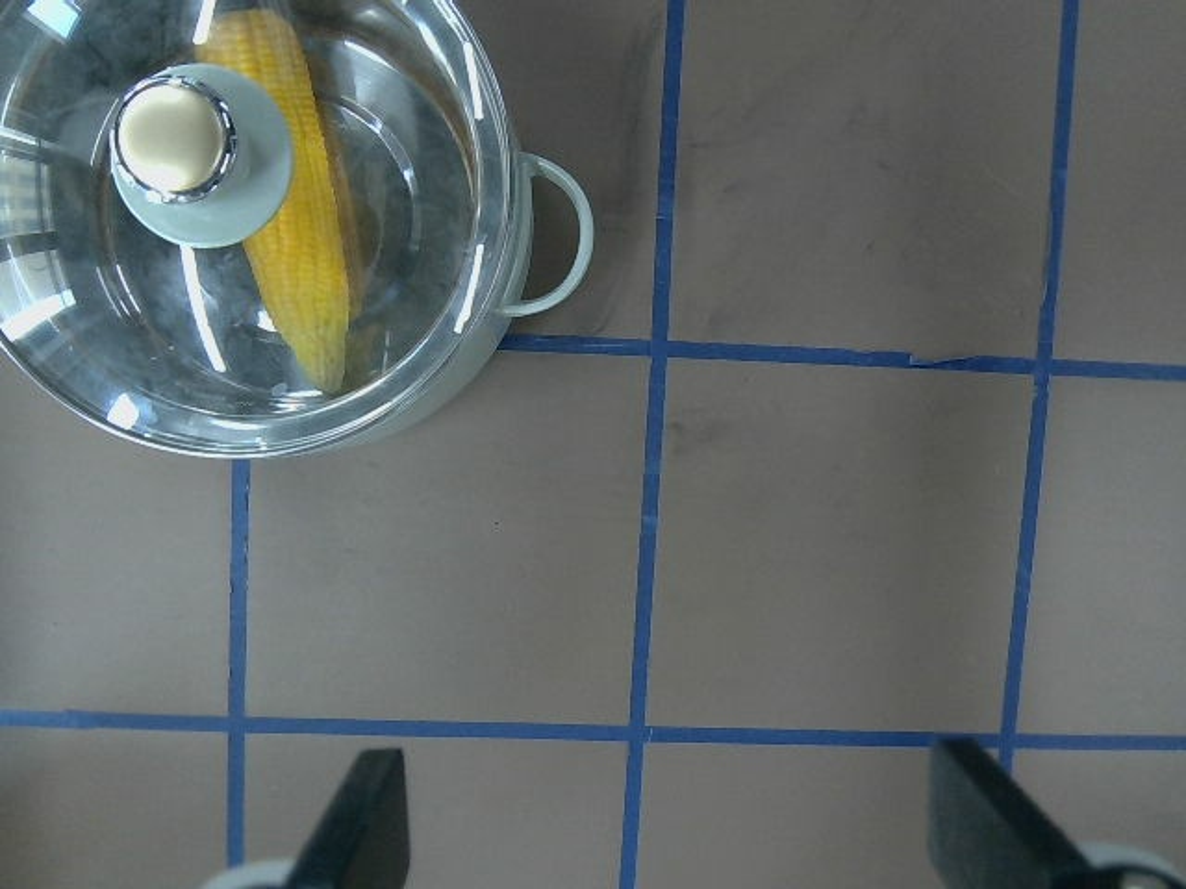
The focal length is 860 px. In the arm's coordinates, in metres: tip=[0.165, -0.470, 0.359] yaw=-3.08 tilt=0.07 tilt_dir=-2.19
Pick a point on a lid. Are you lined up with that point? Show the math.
Lid: at (184, 139)
Spot straight below the gripper: (594, 517)
Gap right in the image ≈ -0.148 m
Gap up in the image ≈ 0.163 m
Image right, in the arm's axes = (cos(yaw), sin(yaw)) = (cos(-3.08), sin(-3.08)) = (-0.998, -0.062)
Image up, in the arm's axes = (-sin(yaw), cos(yaw)) = (0.062, -0.998)
Move = gap right * image right + gap up * image up = -0.148 * (-0.998, -0.062) + 0.163 * (0.062, -0.998) = (0.158, -0.153) m
Target = tip + move = (0.165, -0.470) + (0.158, -0.153) = (0.323, -0.623) m
Distance to move = sqrt(0.158^2 + (-0.153)^2) = 0.220 m
Lined up (within 0.02 m)? 0.220 >= 0.02, so no
